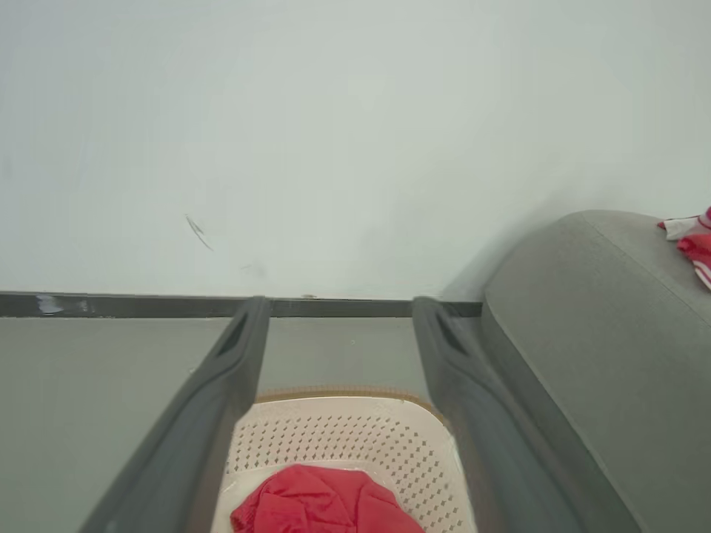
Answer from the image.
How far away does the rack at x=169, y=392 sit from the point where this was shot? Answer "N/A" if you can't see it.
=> N/A
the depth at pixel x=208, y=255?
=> 521 millimetres
